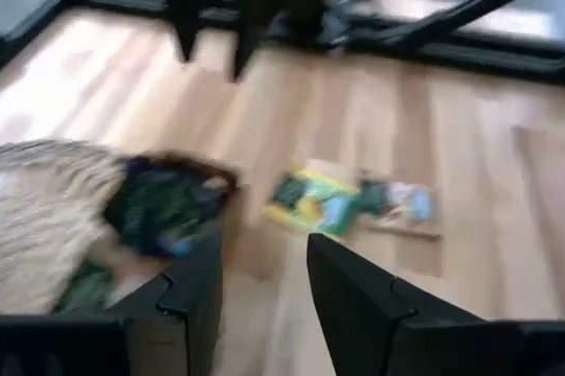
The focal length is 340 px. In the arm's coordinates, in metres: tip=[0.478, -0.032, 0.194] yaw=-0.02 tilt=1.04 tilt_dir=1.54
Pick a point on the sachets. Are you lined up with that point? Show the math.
Sachets: at (324, 201)
Going straight down, the gripper lands at: (251, 369)
Gap right in the image ≈ 0.071 m
Gap up in the image ≈ 0.144 m
Image right, in the arm's axes = (cos(yaw), sin(yaw)) = (cos(-0.02), sin(-0.02)) = (1.000, -0.020)
Image up, in the arm's axes = (-sin(yaw), cos(yaw)) = (0.020, 1.000)
Move = gap right × image right + gap up × image up = 0.071 × (1.000, -0.020) + 0.144 × (0.020, 1.000) = (0.074, 0.143) m
Goal = tip + move = (0.478, -0.032) + (0.074, 0.143) = (0.552, 0.111) m
Length of the move = √(0.074² + 0.143²) = 0.161 m
Lined up (within 0.02 m)? 0.161 ≥ 0.02, so no
